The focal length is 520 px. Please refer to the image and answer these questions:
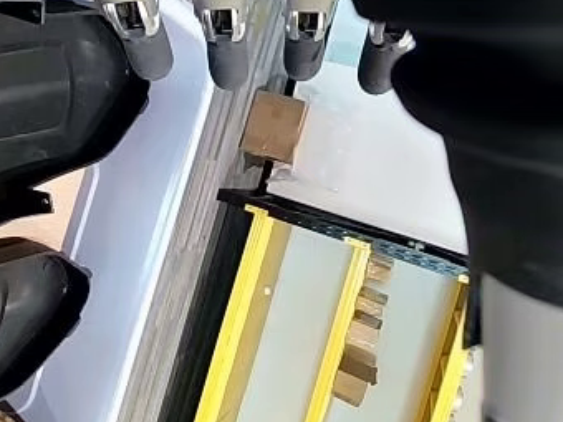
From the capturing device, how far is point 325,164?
1.547 meters

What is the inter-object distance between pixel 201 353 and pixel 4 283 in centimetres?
96.2

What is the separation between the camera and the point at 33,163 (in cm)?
40.1

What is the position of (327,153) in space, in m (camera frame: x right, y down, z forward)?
(0.135, -0.174, 1.553)

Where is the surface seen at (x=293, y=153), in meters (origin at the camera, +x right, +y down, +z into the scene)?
(0.033, -0.160, 1.417)

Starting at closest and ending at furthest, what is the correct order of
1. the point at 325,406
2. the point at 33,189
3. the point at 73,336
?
the point at 33,189, the point at 73,336, the point at 325,406

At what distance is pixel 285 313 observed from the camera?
54.71 inches

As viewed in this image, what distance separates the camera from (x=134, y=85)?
18.67 inches

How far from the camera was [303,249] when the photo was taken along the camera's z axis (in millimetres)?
1401

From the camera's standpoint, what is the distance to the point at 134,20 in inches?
5.51

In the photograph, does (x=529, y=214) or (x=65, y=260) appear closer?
(x=529, y=214)

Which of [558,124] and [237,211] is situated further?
[237,211]

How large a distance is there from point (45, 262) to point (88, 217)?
75 mm

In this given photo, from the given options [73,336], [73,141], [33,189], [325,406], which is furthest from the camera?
[325,406]

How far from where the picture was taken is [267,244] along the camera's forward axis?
133.7 centimetres

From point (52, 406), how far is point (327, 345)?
86.2cm

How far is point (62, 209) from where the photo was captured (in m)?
0.455

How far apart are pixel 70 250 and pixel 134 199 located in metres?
0.079

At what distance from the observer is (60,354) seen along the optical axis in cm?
50.5

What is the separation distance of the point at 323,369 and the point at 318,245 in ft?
1.024

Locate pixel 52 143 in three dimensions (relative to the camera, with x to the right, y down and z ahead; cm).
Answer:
(-18.8, -5.6, 41.5)

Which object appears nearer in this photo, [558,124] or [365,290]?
[558,124]

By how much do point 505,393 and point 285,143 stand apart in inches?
53.79
